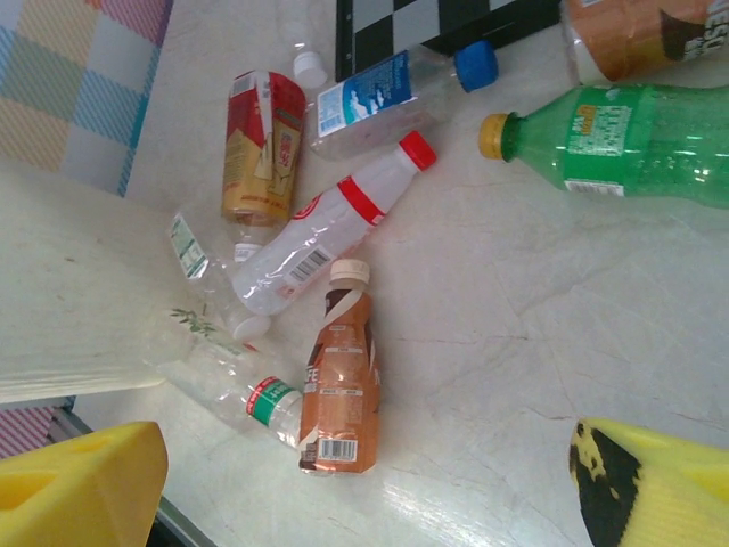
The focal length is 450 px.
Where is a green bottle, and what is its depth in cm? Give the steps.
Pixel: (616, 143)
Edges: (603, 192), (604, 87)
Size in pixels = sqrt((604 - 603)**2 + (192 - 87)**2) = 105 px
True size ~ 5.6 cm
Distance = focal length * true size / size in pixels = 450 * 5.6 / 105 = 24.0 cm
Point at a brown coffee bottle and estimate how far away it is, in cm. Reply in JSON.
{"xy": [342, 386], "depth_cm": 32.4}
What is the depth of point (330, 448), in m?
0.31
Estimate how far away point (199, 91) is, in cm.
60.0
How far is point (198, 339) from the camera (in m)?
0.42
